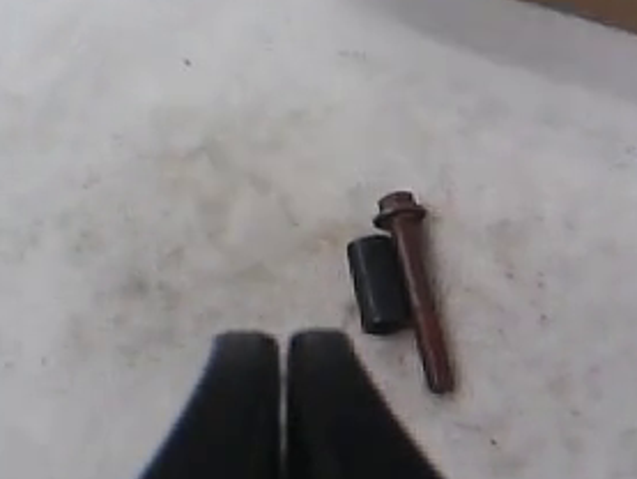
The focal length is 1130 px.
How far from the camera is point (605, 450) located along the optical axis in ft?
1.267

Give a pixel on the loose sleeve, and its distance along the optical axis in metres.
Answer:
(373, 284), 0.419 metres

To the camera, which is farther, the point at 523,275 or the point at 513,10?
the point at 513,10

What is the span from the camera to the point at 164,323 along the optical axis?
18.20 inches

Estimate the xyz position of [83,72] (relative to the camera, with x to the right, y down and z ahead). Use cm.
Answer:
(-11.1, -7.9, 52.8)

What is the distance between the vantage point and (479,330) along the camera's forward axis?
0.415 meters

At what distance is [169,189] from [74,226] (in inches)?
1.83

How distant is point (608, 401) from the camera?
1.283 feet

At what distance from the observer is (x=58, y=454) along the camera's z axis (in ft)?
1.500

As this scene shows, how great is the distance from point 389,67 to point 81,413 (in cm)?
18.8

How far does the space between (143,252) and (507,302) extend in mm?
156

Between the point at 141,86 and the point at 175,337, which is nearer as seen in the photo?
the point at 175,337

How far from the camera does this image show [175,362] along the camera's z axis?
454 millimetres

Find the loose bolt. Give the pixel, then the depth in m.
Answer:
(419, 300), 0.416 m

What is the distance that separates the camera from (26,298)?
490 mm

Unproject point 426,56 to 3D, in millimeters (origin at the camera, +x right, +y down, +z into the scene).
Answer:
(45, -76, 465)

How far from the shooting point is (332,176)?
18.11 inches

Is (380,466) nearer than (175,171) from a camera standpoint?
Yes
